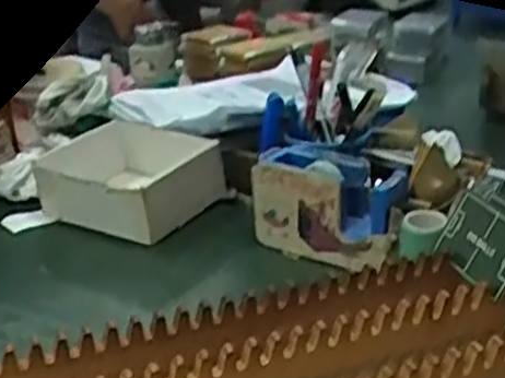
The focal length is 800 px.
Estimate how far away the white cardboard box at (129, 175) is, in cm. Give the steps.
Edges: (38, 158), (223, 197)
Real size ~ 18.2 cm
Size in pixels = sqrt((223 - 38)**2 + (197 - 158)**2) = 189 px
Depth = focal length * real size / size in pixels = 800 * 18.2 / 189 = 77.0 cm
